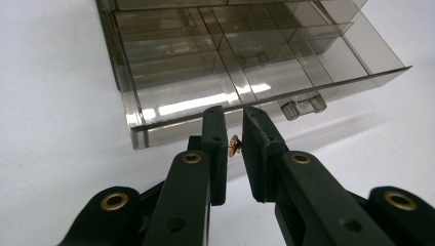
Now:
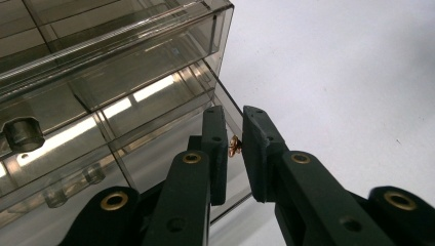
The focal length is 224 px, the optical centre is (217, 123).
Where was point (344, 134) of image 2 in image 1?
[415, 96]
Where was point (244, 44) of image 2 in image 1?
hidden
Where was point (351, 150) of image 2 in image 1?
[421, 106]
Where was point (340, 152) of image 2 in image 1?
[413, 105]
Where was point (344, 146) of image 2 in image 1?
[415, 102]
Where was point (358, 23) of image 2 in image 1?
[421, 34]
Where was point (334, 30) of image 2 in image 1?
[403, 34]
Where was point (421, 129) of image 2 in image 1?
out of view
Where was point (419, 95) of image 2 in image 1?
out of view
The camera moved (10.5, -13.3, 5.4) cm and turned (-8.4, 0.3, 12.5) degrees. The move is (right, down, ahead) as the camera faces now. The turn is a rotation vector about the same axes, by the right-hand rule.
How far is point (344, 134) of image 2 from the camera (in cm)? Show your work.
Match in image 1: (415, 96)
Lens distortion: small
Corrected for the turn = (415, 96) rotated by (8.4, -0.3, -12.5) degrees = (407, 18)
Shift in y = 18 − 134 = -116 px
Pixels from centre = 18 − 123 = -105 px
Depth = (focal length × move down − pixels from centre × move ahead) / shift = (224 × (-13.3) − (-105) × 5.4) / (-116) = (-2979.2 − (-567)) / (-116) = -2412.2 / (-116) = 20.8 cm
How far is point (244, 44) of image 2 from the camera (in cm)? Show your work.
Match in image 1: hidden, so can't triangulate
Depth ≈ 23.0 cm
